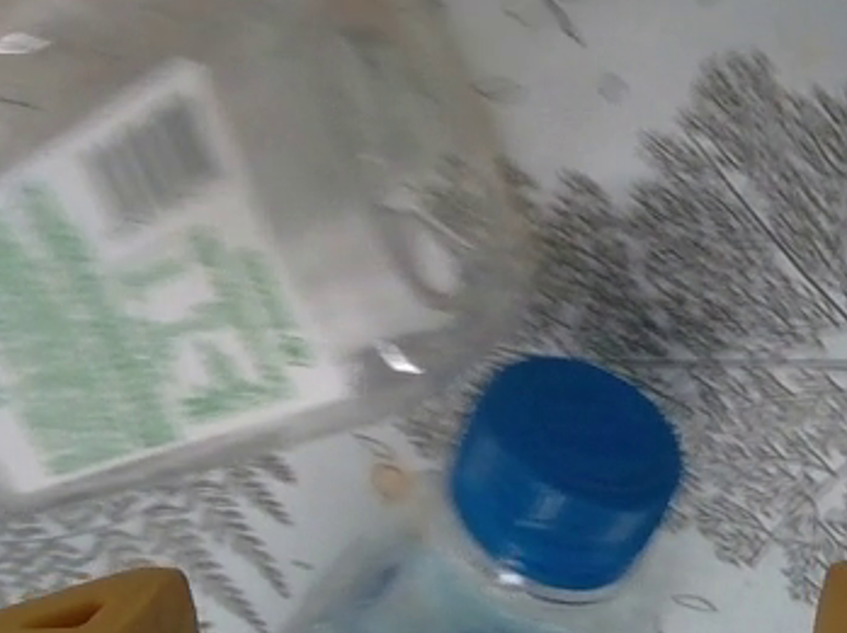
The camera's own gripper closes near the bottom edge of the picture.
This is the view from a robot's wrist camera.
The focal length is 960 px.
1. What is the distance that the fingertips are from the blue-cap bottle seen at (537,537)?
It's 0.035 m.
